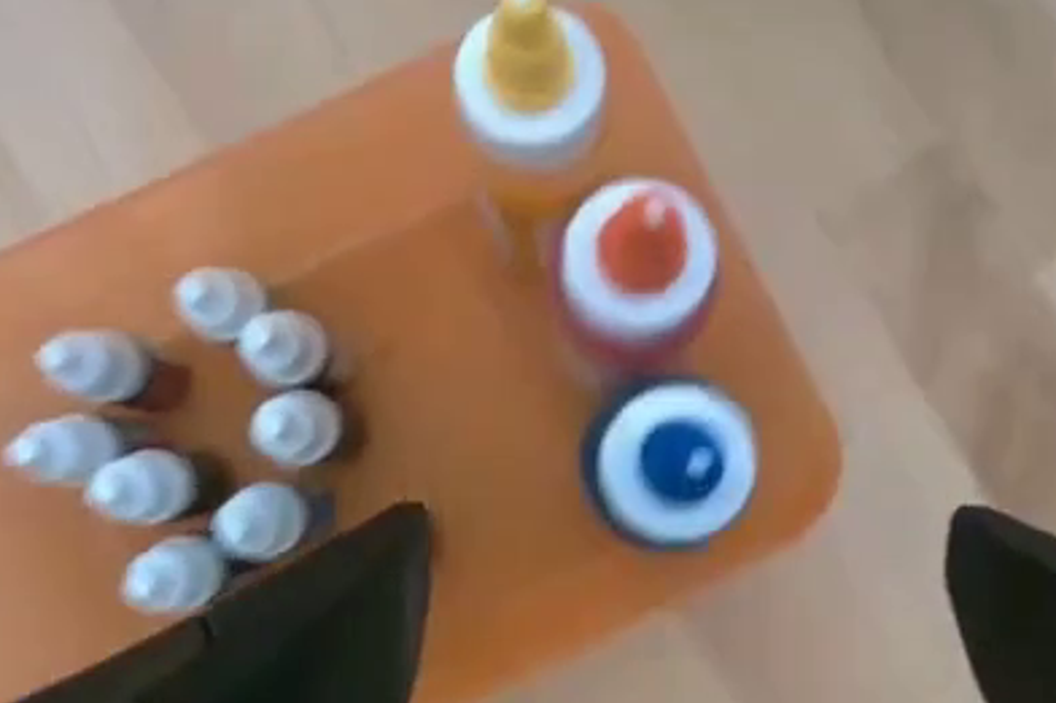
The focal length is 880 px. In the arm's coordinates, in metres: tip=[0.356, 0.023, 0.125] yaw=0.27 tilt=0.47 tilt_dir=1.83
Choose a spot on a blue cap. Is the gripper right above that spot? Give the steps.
Blue cap: at (680, 461)
Spot straight below the gripper: (681, 548)
Gap right in the image: about 0.000 m
Gap up in the image: about 0.014 m
Image right, in the arm's axes = (cos(yaw), sin(yaw)) = (cos(0.27), sin(0.27)) = (0.964, 0.267)
Image up, in the arm's axes = (-sin(yaw), cos(yaw)) = (-0.267, 0.964)
Move = gap right * image right + gap up * image up = 0.000 * (0.964, 0.267) + 0.014 * (-0.267, 0.964) = (-0.004, 0.013) m
Target = tip + move = (0.356, 0.023) + (-0.004, 0.013) = (0.352, 0.036) m
Distance to move = sqrt((-0.004)^2 + 0.013^2) = 0.014 m
Lined up (within 0.02 m)? 0.014 < 0.02, so yes
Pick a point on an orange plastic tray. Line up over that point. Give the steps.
Orange plastic tray: at (4, 319)
Spot straight below the gripper: (681, 548)
Gap right in the image: about -0.181 m
Gap up in the image: about 0.058 m
Image right, in the arm's axes = (cos(yaw), sin(yaw)) = (cos(0.27), sin(0.27)) = (0.964, 0.267)
Image up, in the arm's axes = (-sin(yaw), cos(yaw)) = (-0.267, 0.964)
Move = gap right * image right + gap up * image up = -0.181 * (0.964, 0.267) + 0.058 * (-0.267, 0.964) = (-0.190, 0.008) m
Target = tip + move = (0.356, 0.023) + (-0.190, 0.008) = (0.166, 0.031) m
Distance to move = sqrt((-0.190)^2 + 0.008^2) = 0.190 m
Lined up before moving (within 0.02 m)? 0.190 >= 0.02, so no
